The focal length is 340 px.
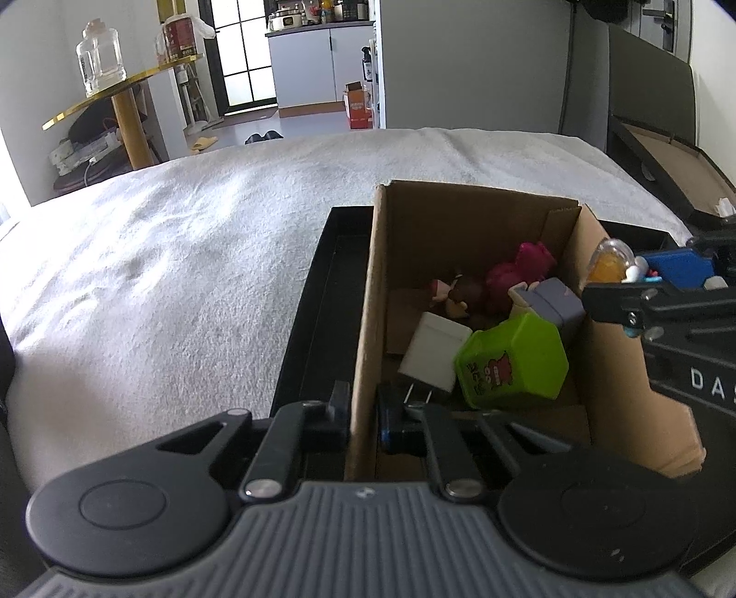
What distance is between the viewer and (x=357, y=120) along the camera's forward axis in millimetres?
1976

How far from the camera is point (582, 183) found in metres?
0.449

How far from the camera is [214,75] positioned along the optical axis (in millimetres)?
2435

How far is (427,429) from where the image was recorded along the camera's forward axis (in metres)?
0.088

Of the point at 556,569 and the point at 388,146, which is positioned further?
the point at 388,146

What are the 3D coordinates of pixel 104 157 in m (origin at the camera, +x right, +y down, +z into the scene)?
(-1.093, -0.634, 1.038)

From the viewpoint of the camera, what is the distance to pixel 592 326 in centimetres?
19.4

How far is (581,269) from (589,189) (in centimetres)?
34.4

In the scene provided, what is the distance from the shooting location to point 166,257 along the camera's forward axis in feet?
1.213

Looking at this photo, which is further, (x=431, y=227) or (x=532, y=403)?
(x=431, y=227)

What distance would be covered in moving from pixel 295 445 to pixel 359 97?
2246 mm

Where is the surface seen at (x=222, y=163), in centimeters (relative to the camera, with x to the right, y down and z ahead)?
(-27.8, -28.4, 60.0)

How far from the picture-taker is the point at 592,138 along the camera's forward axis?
1.200m

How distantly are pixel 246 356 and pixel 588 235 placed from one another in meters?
0.269

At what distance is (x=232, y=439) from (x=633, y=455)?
7.63 inches

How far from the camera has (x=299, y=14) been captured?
6.114 feet

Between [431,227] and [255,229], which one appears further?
[255,229]

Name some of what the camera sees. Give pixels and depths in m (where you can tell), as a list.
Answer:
- gold side table [124,92]
- green tub [511,364]: 0.165 m
- black tray [318,304]: 0.274 m
- pink toy [520,272]: 0.225 m
- grey block [552,304]: 0.203 m
- brown cardboard box [460,221]: 0.234 m
